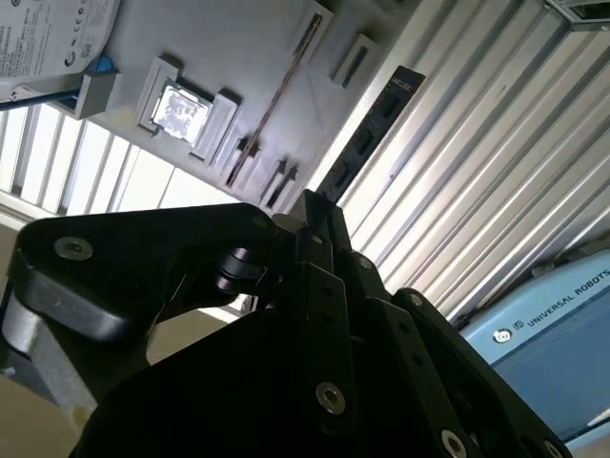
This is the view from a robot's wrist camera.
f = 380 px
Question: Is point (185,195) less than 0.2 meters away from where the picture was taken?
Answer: Nope.

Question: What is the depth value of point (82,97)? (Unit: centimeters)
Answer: 24.7 centimeters.

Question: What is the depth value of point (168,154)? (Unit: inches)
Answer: 11.8 inches.

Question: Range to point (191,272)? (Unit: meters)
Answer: 0.093 meters.

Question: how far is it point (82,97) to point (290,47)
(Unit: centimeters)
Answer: 14.4 centimeters.

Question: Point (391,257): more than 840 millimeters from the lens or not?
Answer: Nope.

